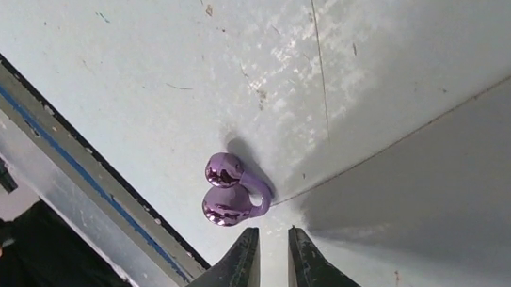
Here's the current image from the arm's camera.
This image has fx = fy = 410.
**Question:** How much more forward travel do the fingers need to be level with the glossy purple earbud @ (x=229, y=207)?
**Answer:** 0.8 cm

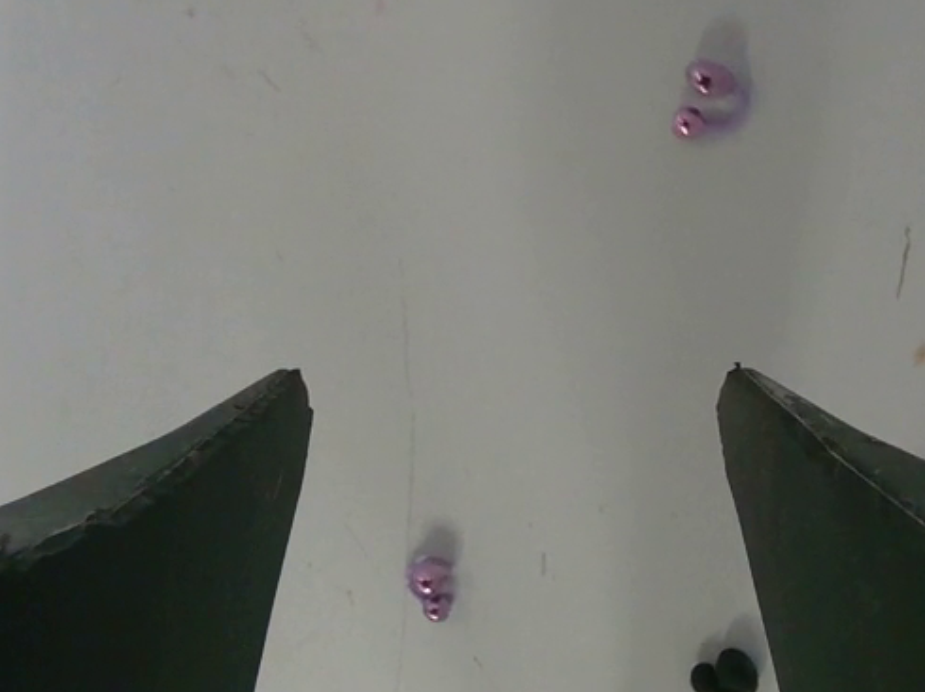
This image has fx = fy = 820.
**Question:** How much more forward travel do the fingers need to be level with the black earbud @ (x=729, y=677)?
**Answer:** 0.5 cm

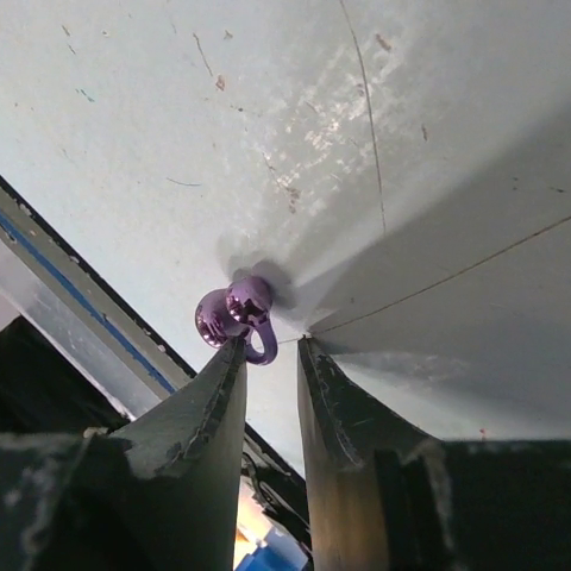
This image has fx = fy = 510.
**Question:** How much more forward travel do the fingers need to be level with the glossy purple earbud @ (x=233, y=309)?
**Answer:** 0.6 cm

